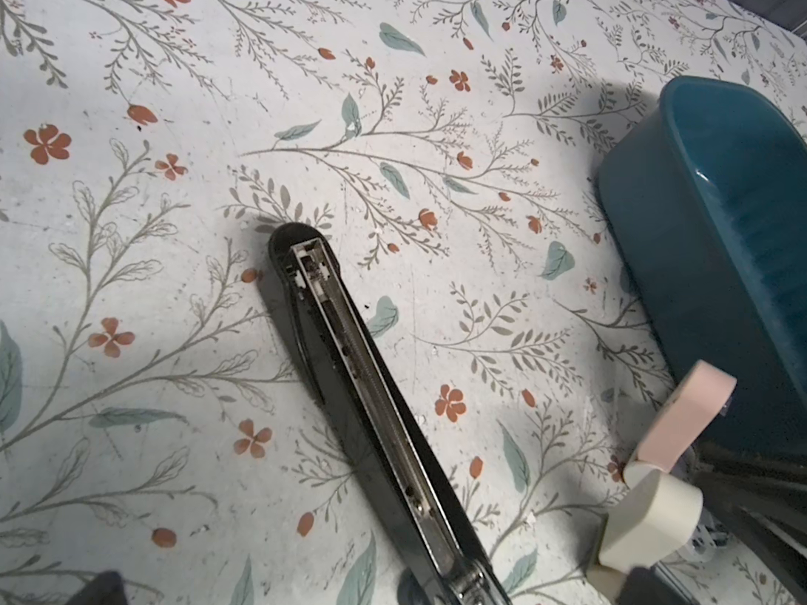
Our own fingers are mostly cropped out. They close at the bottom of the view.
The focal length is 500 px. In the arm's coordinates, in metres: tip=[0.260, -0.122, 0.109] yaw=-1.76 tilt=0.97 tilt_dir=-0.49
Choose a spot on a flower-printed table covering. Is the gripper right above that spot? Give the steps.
Flower-printed table covering: pixel (13, 92)
Where the gripper would land: (256, 587)
Gap right in the image ≈ -0.113 m
Gap up in the image ≈ 0.167 m
Image right, in the arm's axes = (cos(yaw), sin(yaw)) = (cos(-1.76), sin(-1.76)) = (-0.188, -0.982)
Image up, in the arm's axes = (-sin(yaw), cos(yaw)) = (0.982, -0.188)
Move = gap right × image right + gap up × image up = -0.113 × (-0.188, -0.982) + 0.167 × (0.982, -0.188) = (0.185, 0.080) m
Target = tip + move = (0.260, -0.122) + (0.185, 0.080) = (0.445, -0.042) m
Distance to move = √(0.185² + 0.080²) = 0.202 m
Lined up (within 0.02 m)? 0.202 ≥ 0.02, so no
